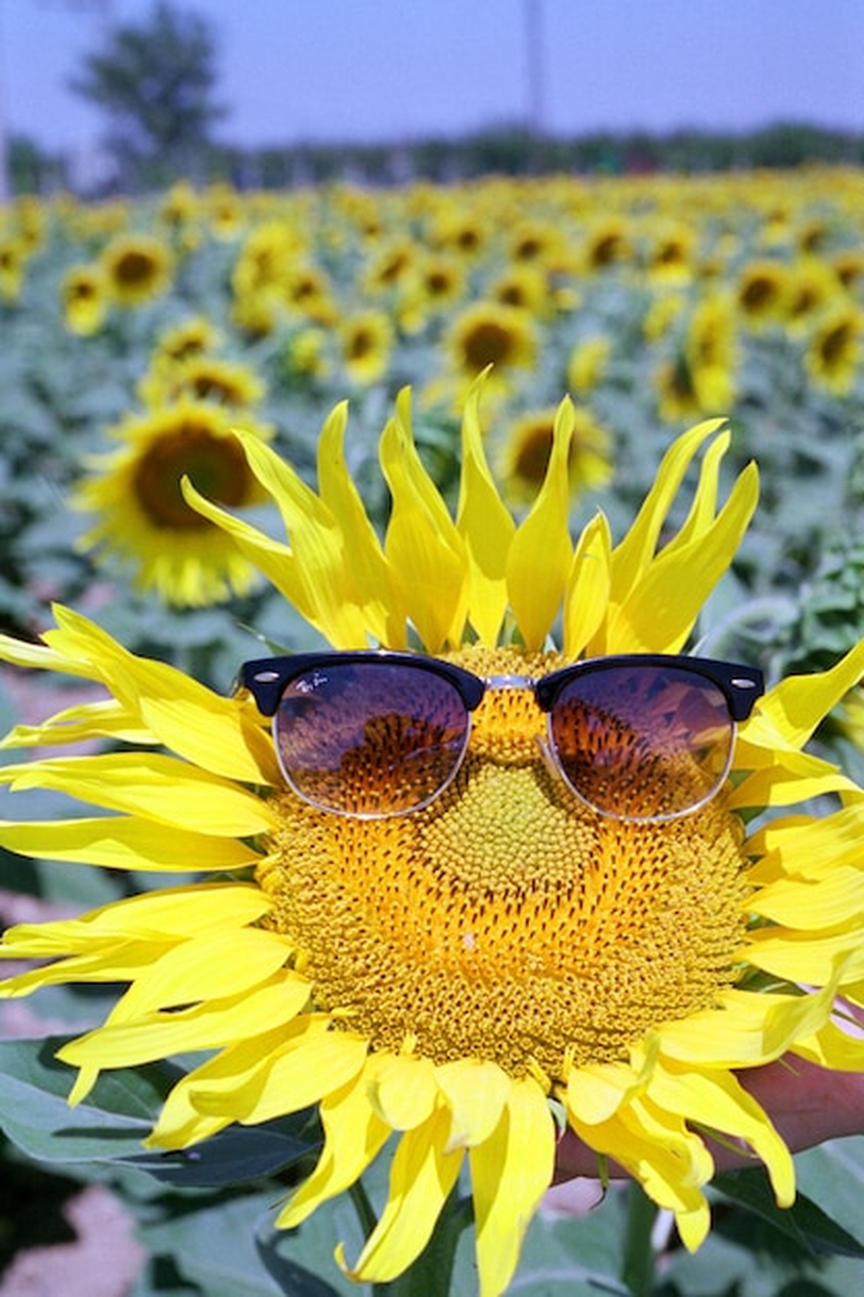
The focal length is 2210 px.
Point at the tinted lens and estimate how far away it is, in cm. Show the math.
Location: (369, 736)
Edges: (276, 738), (467, 736)
Span in the image = √((467 − 276)² + (738 − 736)²) = 191 px
Real span ≈ 5.5 cm
Distance from the camera = focal length × real span / span in the image = 2210 × 5.5 / 191 = 63.6 cm
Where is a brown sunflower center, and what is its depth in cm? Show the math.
Location: (508, 908)
Edges: (264, 887), (740, 920)
Span in the image = √((740 − 264)² + (920 − 887)²) = 477 px
Real span ≈ 13.3 cm
Distance from the camera = focal length × real span / span in the image = 2210 × 13.3 / 477 = 61.6 cm
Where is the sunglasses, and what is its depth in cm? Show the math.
Location: (432, 705)
Edges: (237, 688), (734, 730)
Span in the image = √((734 − 237)² + (730 − 688)²) = 499 px
Real span ≈ 14.4 cm
Distance from the camera = focal length × real span / span in the image = 2210 × 14.4 / 499 = 63.8 cm
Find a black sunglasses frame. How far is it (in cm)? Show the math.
Location: (475, 686)
Edges: (239, 674), (761, 678)
Span in the image = √((761 − 239)² + (678 − 674)²) = 522 px
Real span ≈ 14.8 cm
Distance from the camera = focal length × real span / span in the image = 2210 × 14.8 / 522 = 62.7 cm
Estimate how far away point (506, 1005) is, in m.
0.597
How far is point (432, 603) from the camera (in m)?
0.682
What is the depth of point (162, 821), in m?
0.619
